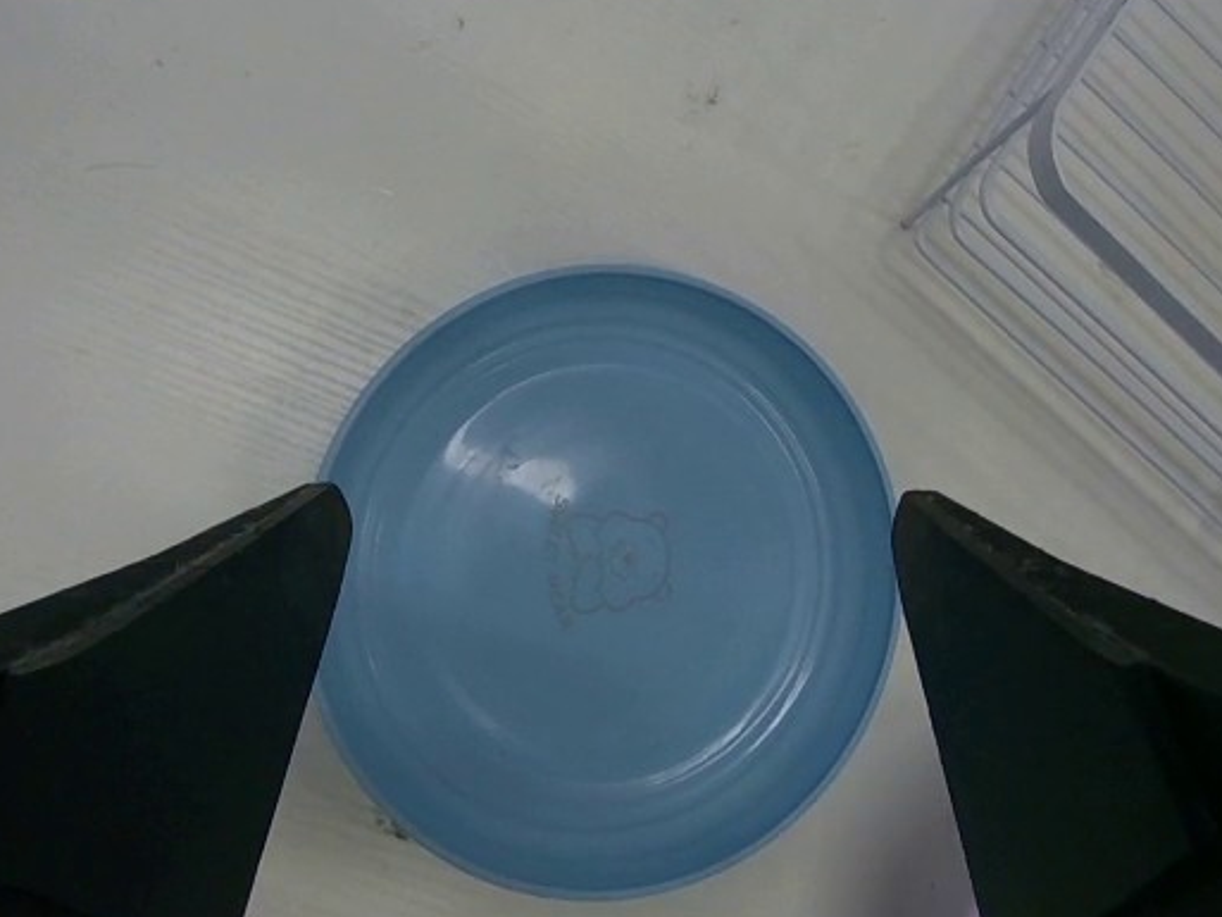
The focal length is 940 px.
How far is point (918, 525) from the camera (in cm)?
14.0
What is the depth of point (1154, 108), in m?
0.419
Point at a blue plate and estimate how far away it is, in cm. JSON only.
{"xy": [608, 651], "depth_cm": 31.0}
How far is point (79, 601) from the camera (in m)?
0.094
